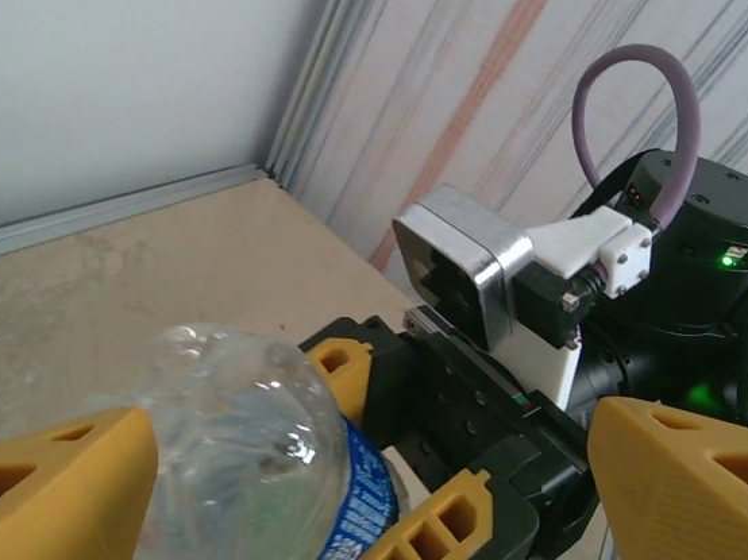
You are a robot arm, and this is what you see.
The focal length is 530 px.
To center the blue label on the gripper's axis, what sideways and vertical motion is required?
A: 0.1 cm to the right and 6.0 cm down B: 0.1 cm to the right and 6.0 cm up
Answer:
A: 0.1 cm to the right and 6.0 cm down
Gripper-to-bottle alignment offset, please.
A: 2.1 cm to the left and 2.5 cm down B: 2.1 cm to the right and 2.5 cm up C: 2.1 cm to the right and 2.5 cm down D: 2.1 cm to the left and 2.5 cm up
Answer:
A: 2.1 cm to the left and 2.5 cm down
